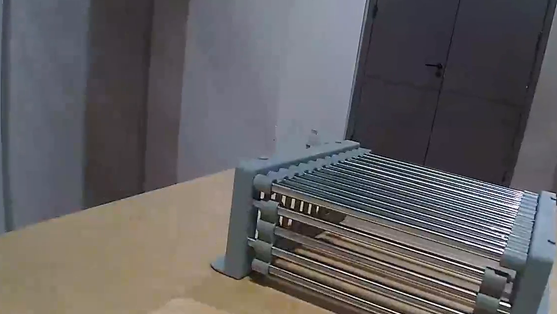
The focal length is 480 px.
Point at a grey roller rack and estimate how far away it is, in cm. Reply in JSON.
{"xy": [489, 246], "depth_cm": 30.2}
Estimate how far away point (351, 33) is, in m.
4.17
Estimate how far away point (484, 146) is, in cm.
420.6
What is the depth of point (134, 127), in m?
2.02
